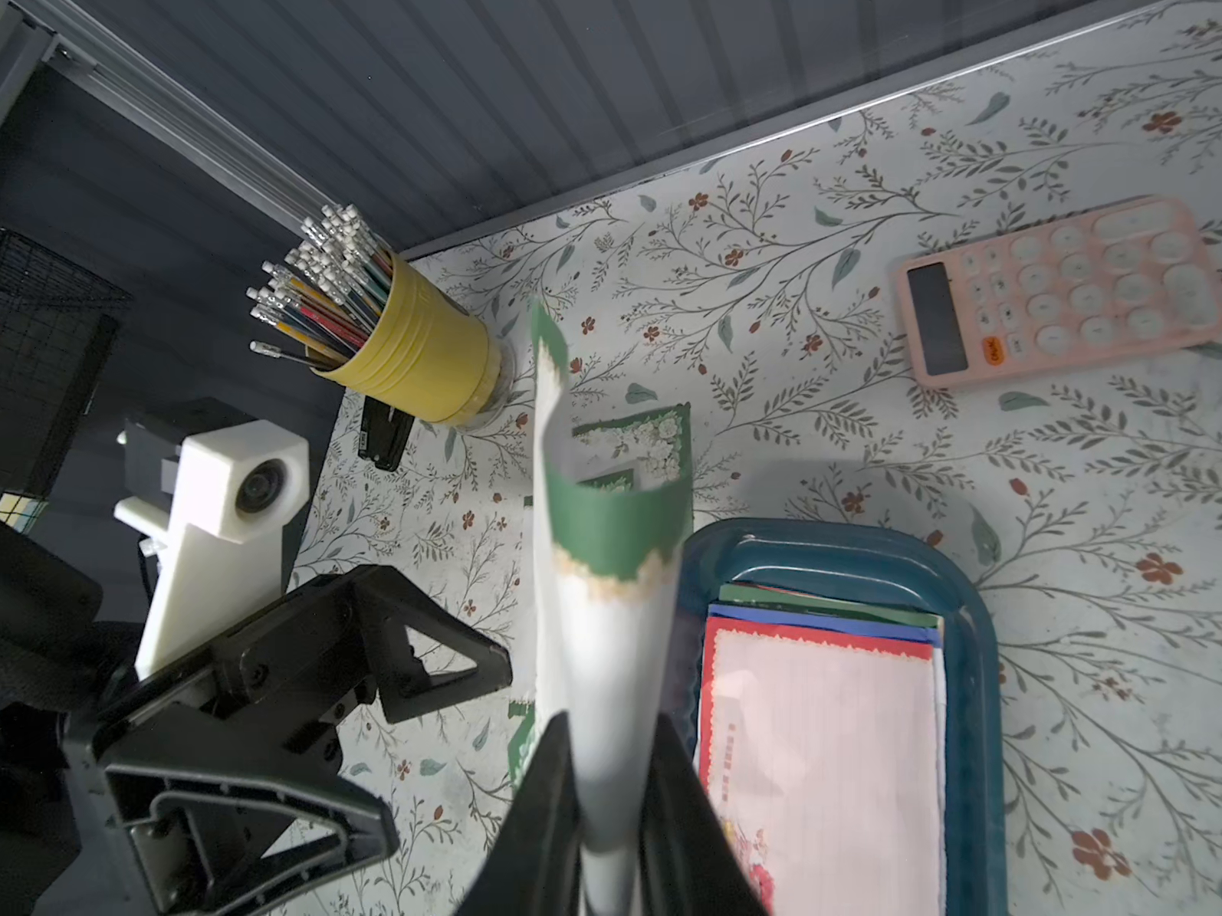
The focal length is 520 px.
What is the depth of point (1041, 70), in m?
0.352
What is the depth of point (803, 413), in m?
0.367
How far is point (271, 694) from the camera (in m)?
0.181
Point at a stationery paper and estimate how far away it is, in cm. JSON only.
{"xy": [817, 722], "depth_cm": 29.3}
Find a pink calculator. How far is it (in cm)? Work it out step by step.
Pixel: (1078, 291)
Edge pixels: (1047, 224), (1079, 366)
Apparent size = √((1079 − 1047)² + (366 − 224)²) = 146 px
True size ≈ 8.7 cm
Distance from the camera = focal length × true size ÷ apparent size = 520 × 8.7 ÷ 146 = 31.0 cm
